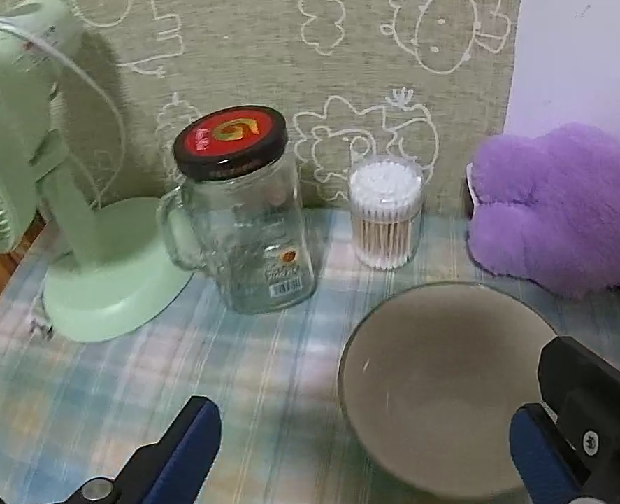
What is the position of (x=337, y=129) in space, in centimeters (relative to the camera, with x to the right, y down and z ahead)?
(2.2, -10.5, 35.9)

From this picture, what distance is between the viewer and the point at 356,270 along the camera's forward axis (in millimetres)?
351

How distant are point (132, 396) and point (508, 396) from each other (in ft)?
0.857

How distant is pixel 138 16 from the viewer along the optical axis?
12.14 inches

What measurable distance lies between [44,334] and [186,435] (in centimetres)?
33.6

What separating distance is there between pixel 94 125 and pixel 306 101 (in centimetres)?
22.6

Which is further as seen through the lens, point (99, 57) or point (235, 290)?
point (99, 57)

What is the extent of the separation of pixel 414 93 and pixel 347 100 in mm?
54

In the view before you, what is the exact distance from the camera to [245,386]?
11.32 inches

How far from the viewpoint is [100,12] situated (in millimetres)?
307

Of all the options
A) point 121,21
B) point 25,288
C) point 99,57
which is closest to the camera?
point 121,21

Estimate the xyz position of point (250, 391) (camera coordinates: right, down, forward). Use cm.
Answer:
(-4.2, 9.5, 28.4)

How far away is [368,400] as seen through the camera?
0.690ft

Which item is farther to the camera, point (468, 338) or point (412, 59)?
point (412, 59)

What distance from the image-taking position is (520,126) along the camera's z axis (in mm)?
314

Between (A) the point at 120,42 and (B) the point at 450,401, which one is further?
(A) the point at 120,42

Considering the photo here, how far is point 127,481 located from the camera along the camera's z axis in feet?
0.245

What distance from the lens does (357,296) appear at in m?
0.331

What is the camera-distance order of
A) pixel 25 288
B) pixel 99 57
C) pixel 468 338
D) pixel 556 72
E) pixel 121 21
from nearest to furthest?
pixel 468 338
pixel 556 72
pixel 121 21
pixel 99 57
pixel 25 288

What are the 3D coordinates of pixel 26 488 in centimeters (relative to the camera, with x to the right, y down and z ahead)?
(-22.6, 17.1, 24.0)

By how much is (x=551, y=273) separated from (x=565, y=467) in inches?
10.19

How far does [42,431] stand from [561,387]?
1.155ft

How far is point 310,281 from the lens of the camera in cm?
32.3
